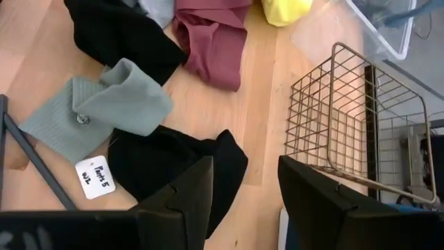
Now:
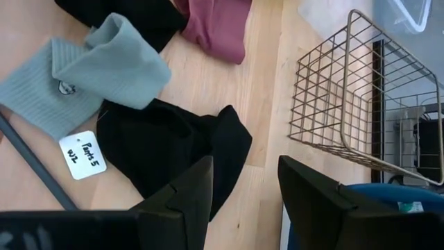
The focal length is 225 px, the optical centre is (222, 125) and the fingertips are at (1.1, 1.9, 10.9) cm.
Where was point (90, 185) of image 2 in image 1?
[101, 203]
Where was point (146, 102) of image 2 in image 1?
[151, 129]
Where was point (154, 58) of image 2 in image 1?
[158, 93]
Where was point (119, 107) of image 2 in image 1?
[128, 135]
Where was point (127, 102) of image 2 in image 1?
[134, 130]
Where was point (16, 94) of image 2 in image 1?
[42, 125]
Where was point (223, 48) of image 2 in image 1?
[220, 78]
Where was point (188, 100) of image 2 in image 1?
[189, 125]
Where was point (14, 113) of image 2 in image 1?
[39, 141]
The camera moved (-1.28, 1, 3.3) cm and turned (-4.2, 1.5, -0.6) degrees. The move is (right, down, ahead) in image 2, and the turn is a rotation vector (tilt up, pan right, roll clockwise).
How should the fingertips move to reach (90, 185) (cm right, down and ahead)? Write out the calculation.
Same point in image 1: (101, 203)
Lens distortion: small
Corrected for the turn = (101, 203) rotated by (4.2, -1.5, 0.6) degrees = (95, 185)
Disparity in x = 95 − 90 = 5 px, too small to triangulate
Depth by eye ≈ 25.2 cm
Right of the camera = (x − centre x) × depth ÷ focal length = (90 − 222) × 25.2 ÷ 225 = -14.8 cm
Down from the camera = (y − centre y) × depth ÷ focal length = (185 − 125) × 25.2 ÷ 225 = 6.7 cm
From the fingertips = (right, down, depth) − fingertips = (-14.8, 6.7, 25.2) − (1.1, 1.9, 10.9) = (-15.9, 4.8, 14.3) cm
Between the fingers? no
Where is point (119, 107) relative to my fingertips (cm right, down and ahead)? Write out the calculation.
Same point in image 1: (128, 135)
Lens distortion: small
Corrected for the turn = (128, 135) rotated by (4.2, -1.5, 0.6) degrees = (121, 117)
Disparity in y = 117 − 107 = 10 px
Pixels from centre = 117 − 125 = -8 px
Depth = (focal length × move down − pixels from centre × move ahead) ÷ disparity = (225 × 1 − (-8) × 3.3) ÷ 10 = (225 − (-26.4)) ÷ 10 = 251.4 ÷ 10 = 25.1 cm
Right of the camera = (x − centre x) × depth ÷ focal length = (119 − 222) × 25.1 ÷ 225 = -11.5 cm
Down from the camera = (y − centre y) × depth ÷ focal length = (107 − 125) × 25.1 ÷ 225 = -2.0 cm
From the fingertips = (right, down, depth) − fingertips = (-11.5, -2.0, 25.1) − (1.1, 1.9, 10.9) = (-12.6, -3.9, 14.2) cm
Between the fingers? no
